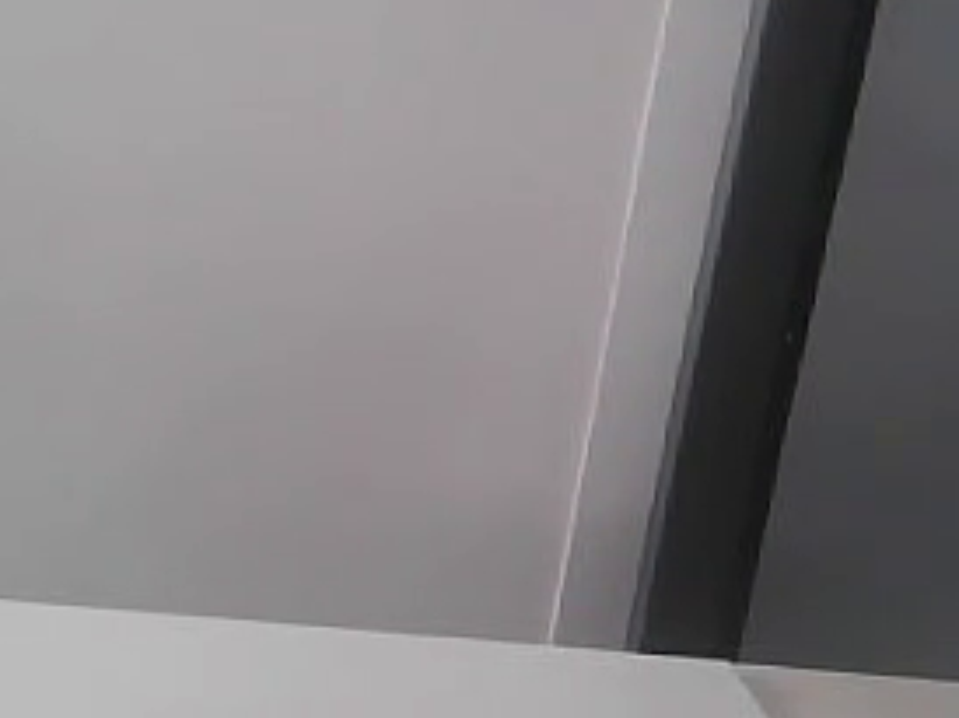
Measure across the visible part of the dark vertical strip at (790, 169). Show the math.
Real size ≈ 6.1 cm
Opposite edges: (738, 158), (837, 179)
Apparent size = √((837 − 738)² + (179 − 158)²) = 101 px
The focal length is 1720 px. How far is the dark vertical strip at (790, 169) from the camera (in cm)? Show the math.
Distance = focal length × real size ÷ apparent size = 1720 × 6.1 ÷ 101 = 103.9 cm
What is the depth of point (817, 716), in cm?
72.6
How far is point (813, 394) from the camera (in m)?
1.081
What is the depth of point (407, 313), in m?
1.083
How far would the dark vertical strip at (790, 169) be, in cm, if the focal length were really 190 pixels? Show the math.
Distance = focal length × real size ÷ apparent size = 190 × 6.1 ÷ 101 = 11.5 cm
